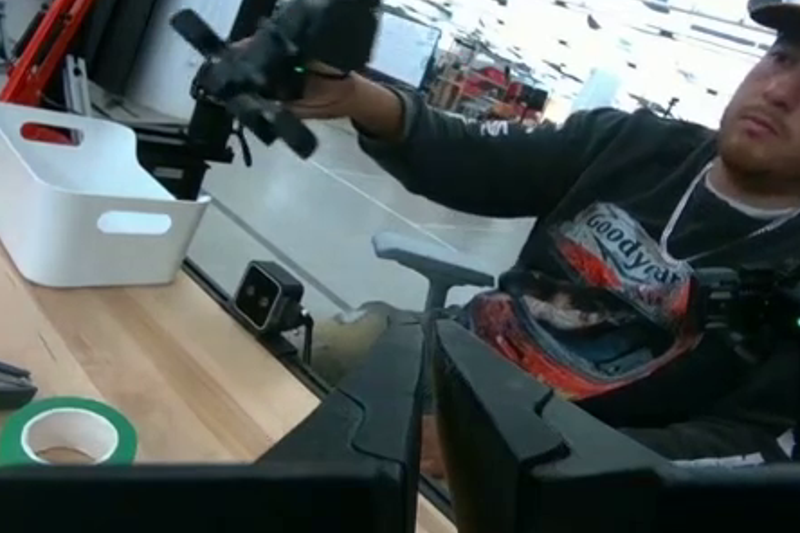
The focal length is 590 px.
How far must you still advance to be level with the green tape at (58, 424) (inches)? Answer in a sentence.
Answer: Only counting the approach direction, the green tape at (58, 424) is forward of the fingertip plane by 5.9 inches.
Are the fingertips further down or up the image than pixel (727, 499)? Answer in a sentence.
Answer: In the image, the fingertips appear further up.
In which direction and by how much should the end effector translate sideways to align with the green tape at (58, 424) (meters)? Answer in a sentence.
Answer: I need to move sideways to line up with the green tape at (58, 424), and the move is 0.172 meters left.
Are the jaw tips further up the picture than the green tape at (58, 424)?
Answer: Yes.
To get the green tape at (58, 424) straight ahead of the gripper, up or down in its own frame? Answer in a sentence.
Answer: In the end effector's frame, pointing straight at the green tape at (58, 424) requires the gripper to move down.
